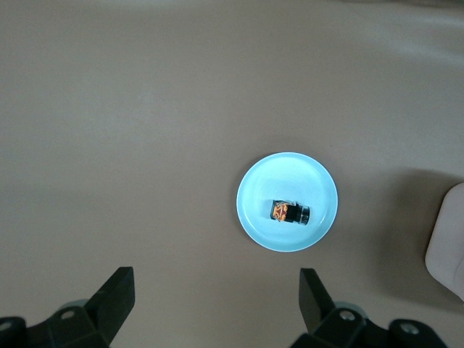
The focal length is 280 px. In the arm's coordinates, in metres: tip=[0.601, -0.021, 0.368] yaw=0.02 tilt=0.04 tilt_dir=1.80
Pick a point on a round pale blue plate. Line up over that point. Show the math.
Round pale blue plate: pixel (292, 177)
Where the gripper would land: (231, 200)
Error right in the picture ≈ 0.117 m
Error up in the picture ≈ 0.043 m
Picture right, in the arm's axes = (cos(yaw), sin(yaw)) = (cos(0.02), sin(0.02)) = (1.000, 0.020)
Picture up, in the arm's axes = (-sin(yaw), cos(yaw)) = (-0.020, 1.000)
Move = error right × picture right + error up × picture up = 0.117 × (1.000, 0.020) + 0.043 × (-0.020, 1.000) = (0.116, 0.045) m
New position = tip + move = (0.601, -0.021) + (0.116, 0.045) = (0.717, 0.024) m
Distance to move = √(0.116² + 0.045²) = 0.124 m
Lined up to begin with (within 0.02 m)? 0.124 ≥ 0.02, so no
